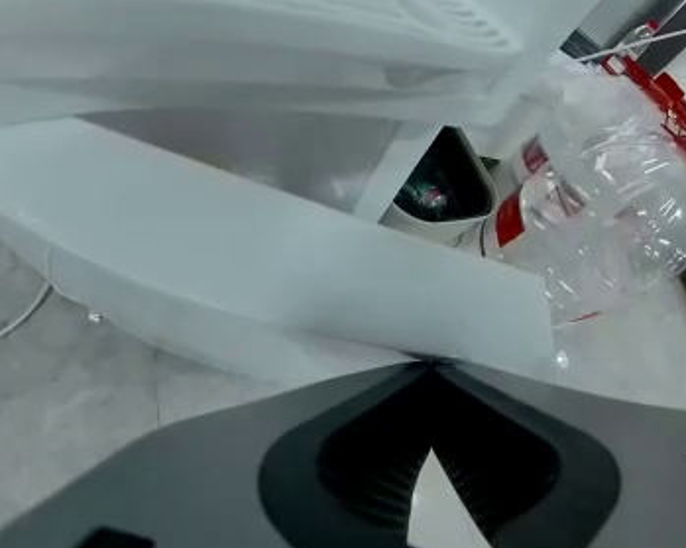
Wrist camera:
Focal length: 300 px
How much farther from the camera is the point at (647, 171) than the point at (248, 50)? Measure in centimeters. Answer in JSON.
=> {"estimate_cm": 13.6}
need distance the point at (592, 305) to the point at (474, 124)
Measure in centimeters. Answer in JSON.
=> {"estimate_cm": 34.2}
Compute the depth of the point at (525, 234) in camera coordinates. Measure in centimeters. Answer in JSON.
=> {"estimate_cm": 34.7}
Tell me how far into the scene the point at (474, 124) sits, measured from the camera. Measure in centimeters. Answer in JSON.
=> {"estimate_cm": 14.5}
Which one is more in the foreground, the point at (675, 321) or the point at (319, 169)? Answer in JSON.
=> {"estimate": "point at (319, 169)"}
